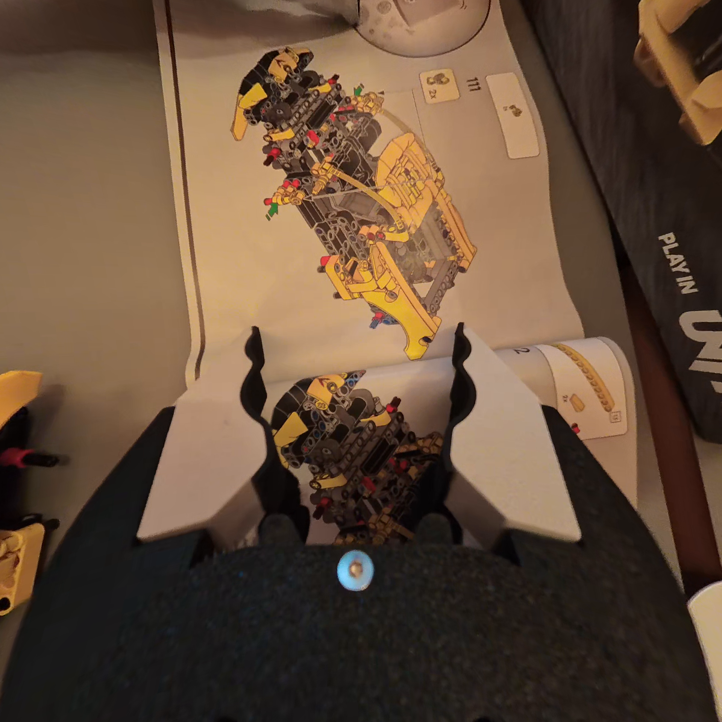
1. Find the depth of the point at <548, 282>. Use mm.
Roughly 159 mm.
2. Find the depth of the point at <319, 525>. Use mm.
Roughly 131 mm.
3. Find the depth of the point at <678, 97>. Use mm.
Roughly 123 mm.
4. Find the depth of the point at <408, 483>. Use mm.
Roughly 132 mm.
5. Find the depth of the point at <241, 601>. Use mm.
Roughly 46 mm.
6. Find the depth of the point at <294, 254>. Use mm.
Roughly 155 mm.
